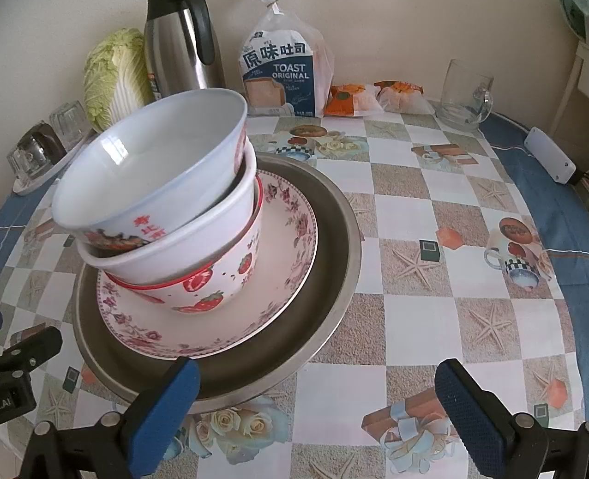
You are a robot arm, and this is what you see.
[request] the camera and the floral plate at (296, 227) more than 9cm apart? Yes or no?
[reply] Yes
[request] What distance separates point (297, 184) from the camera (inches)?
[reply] 9.3in
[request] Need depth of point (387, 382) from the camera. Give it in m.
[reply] 0.180m
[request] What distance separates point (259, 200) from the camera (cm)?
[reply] 15.9cm
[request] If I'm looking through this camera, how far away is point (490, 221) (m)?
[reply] 0.272m
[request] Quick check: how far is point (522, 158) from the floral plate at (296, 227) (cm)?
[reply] 43.3cm
